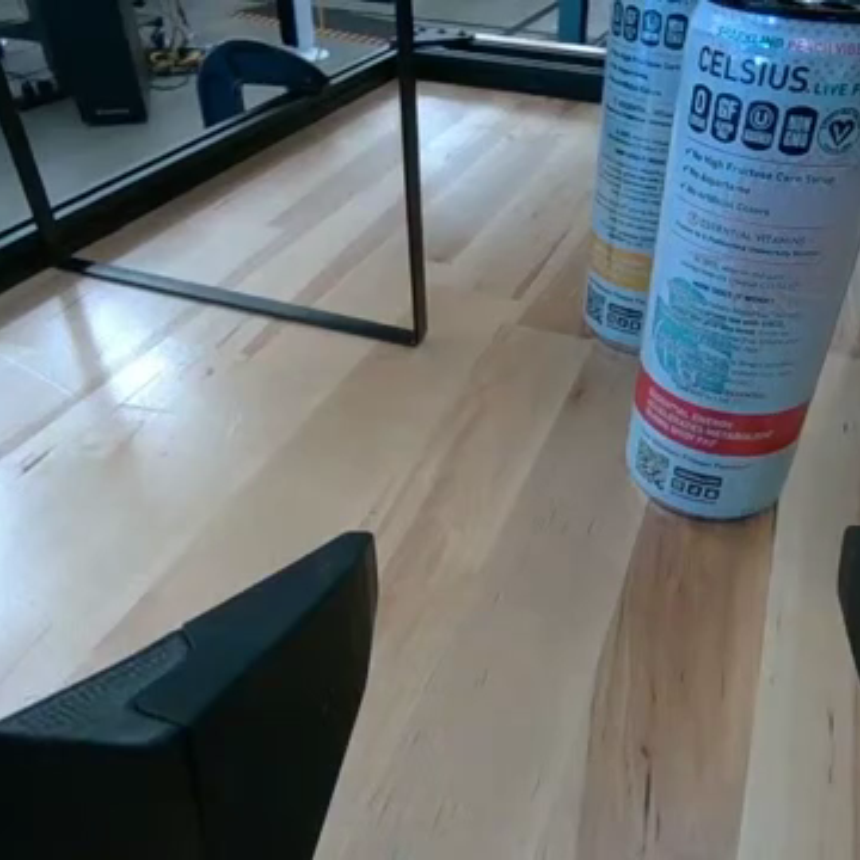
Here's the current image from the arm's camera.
Along the tool axis, the can at 799,63 sits beyond the tool tip by 9.3 cm.
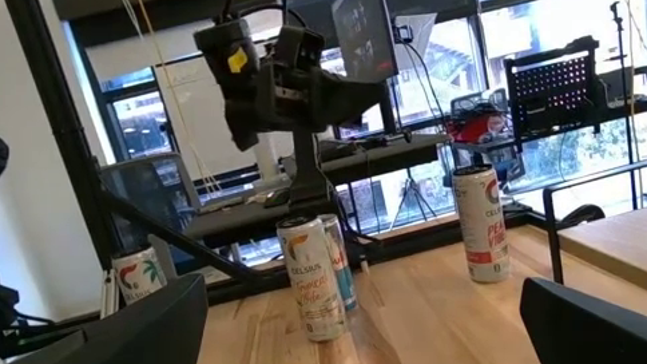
Along the tool axis, the canned beverage at 306,260 sits beyond the tool tip by 37.7 cm.
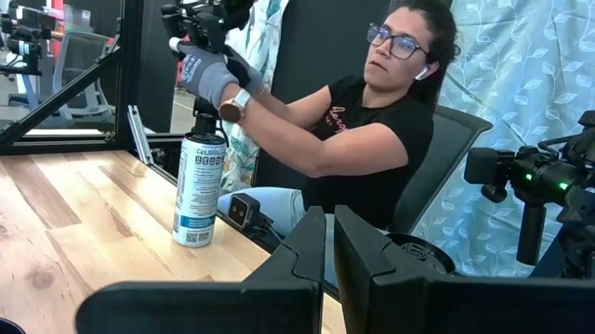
Along the tool axis, the can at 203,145 sits beyond the tool tip by 28.4 cm.
